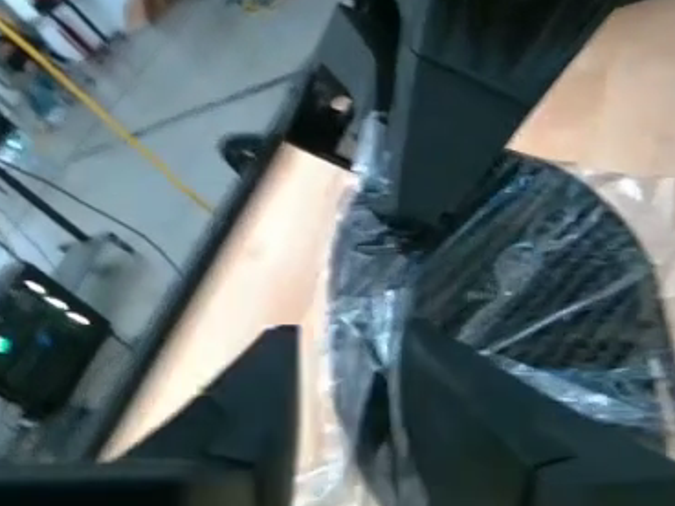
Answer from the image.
**Which has more distance from the camera: the point at 536,283 or the point at 136,22?
[a] the point at 536,283 [b] the point at 136,22**
b

**How far is the point at 538,318 from where the picture was taken?
[a] 23.6 centimeters [b] 12.2 centimeters**
b

**Now determine: the point at 393,303 or the point at 351,30, which is farther from the camera?
[a] the point at 393,303 [b] the point at 351,30**
b

**Is the point at 186,215 nearer than 500 centimeters to the camera or not?
[a] Yes [b] No**
a

**depth from camera for the point at 165,228
[a] 293.7 centimeters [b] 139.5 centimeters**
a

